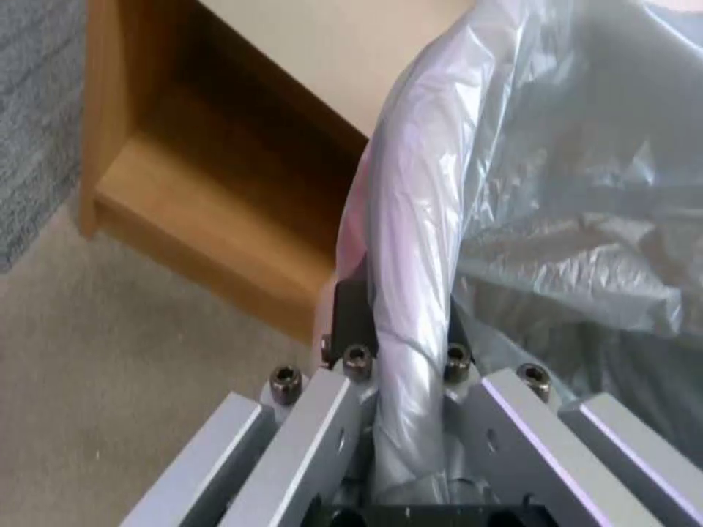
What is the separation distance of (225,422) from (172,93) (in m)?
0.502

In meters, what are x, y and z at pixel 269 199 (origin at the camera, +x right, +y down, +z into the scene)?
(-0.116, -0.066, 0.504)

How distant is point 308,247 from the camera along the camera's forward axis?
0.508 meters

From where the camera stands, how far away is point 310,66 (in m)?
0.274

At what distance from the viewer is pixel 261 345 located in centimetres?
47.7

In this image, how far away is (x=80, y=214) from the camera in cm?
39.5

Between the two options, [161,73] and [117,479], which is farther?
[161,73]

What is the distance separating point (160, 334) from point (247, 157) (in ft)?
0.707

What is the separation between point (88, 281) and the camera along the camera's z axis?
1.302ft

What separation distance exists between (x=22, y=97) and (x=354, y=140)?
1.515 ft

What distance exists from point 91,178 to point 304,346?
0.970ft

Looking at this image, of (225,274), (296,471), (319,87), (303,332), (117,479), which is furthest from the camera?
(303,332)

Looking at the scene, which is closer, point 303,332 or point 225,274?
point 225,274

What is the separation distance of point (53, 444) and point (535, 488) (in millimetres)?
411

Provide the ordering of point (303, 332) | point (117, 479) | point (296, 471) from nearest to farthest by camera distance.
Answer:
1. point (296, 471)
2. point (117, 479)
3. point (303, 332)

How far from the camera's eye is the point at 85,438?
33.9cm

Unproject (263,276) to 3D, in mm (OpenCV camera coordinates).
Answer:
(-109, 13, 447)

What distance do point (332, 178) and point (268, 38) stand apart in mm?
340

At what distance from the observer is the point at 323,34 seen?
10.16 inches

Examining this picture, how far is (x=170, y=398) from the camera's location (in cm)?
39.3

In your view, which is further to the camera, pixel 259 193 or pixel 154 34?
pixel 259 193

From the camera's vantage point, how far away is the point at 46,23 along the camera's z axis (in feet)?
1.657

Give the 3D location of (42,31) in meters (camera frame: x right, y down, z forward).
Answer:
(-0.428, -0.239, 0.495)
